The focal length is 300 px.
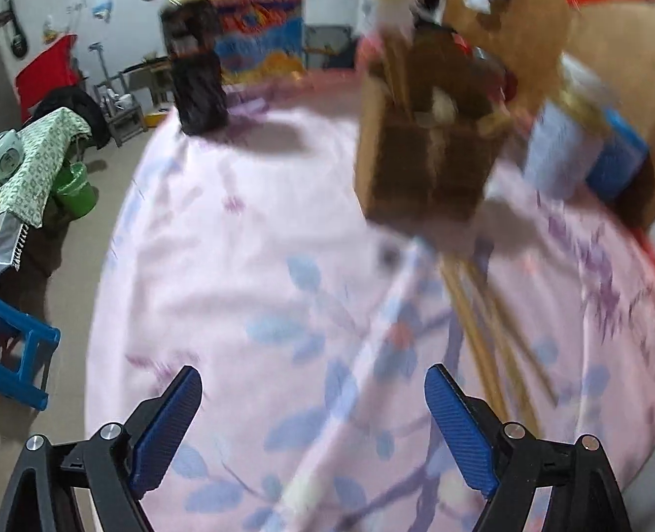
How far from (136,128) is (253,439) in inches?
94.67

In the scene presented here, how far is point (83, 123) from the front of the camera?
46.01 inches

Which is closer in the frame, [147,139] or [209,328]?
[209,328]

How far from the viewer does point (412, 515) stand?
16.1 centimetres

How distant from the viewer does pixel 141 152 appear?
163.8 cm

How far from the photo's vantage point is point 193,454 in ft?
0.581

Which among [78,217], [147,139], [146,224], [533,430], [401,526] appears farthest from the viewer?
[147,139]

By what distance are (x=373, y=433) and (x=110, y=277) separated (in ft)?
0.953

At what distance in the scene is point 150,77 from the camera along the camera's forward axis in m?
1.753

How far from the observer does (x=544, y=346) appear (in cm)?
24.9

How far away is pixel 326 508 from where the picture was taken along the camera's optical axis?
0.164 meters

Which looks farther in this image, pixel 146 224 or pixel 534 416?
pixel 146 224

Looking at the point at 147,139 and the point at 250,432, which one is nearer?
the point at 250,432

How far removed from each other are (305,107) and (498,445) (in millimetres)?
513

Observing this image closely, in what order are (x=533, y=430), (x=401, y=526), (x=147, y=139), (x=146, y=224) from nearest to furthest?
(x=401, y=526), (x=533, y=430), (x=146, y=224), (x=147, y=139)

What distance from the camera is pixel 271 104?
458mm

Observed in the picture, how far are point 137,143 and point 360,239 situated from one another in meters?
2.134

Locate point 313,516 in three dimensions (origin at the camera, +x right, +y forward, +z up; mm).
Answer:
(-8, 159, -175)

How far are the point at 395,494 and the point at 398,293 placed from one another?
17.3cm

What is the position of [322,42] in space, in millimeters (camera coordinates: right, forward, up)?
(-21, 1969, 1816)

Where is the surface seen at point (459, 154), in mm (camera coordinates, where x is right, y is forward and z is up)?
(132, 270, 113)

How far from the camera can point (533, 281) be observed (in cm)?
29.6

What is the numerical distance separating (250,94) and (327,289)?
390 mm
